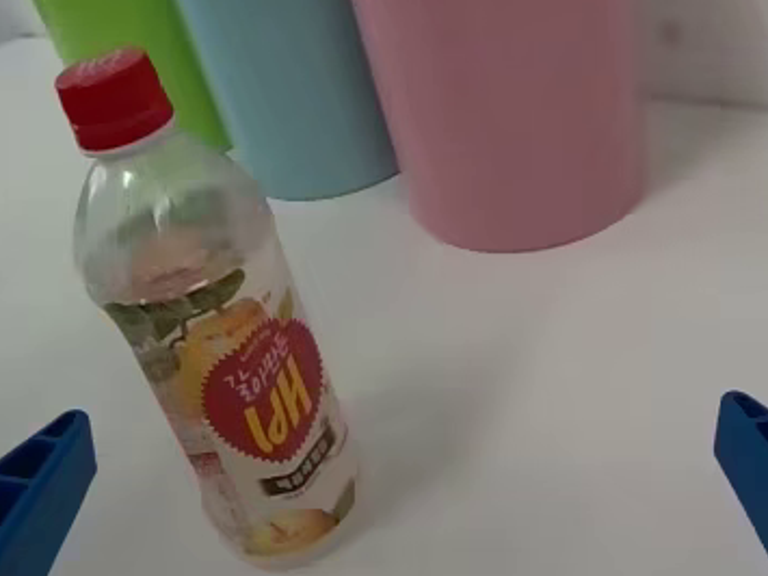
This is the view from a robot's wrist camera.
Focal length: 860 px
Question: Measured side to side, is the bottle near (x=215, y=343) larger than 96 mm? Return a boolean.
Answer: False

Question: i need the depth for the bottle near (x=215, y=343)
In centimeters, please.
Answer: 28.3 cm.

